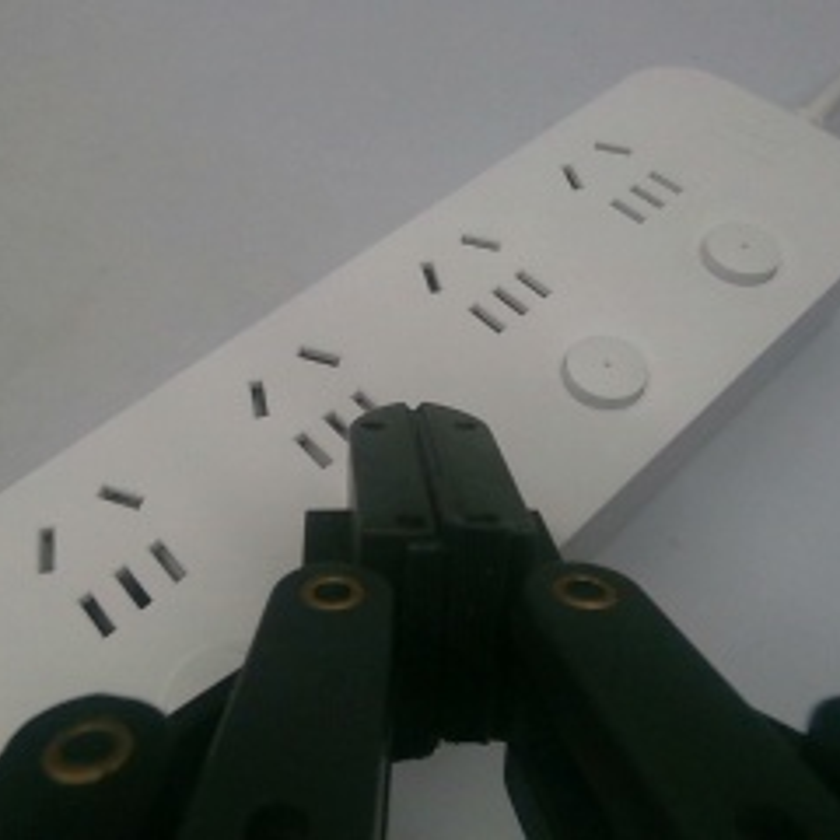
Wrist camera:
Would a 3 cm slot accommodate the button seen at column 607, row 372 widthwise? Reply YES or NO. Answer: YES.
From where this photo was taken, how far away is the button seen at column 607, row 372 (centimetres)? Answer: 13.2 cm.
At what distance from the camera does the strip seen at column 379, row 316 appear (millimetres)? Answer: 142 mm.
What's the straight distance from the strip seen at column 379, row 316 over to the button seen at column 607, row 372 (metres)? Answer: 0.042 m.
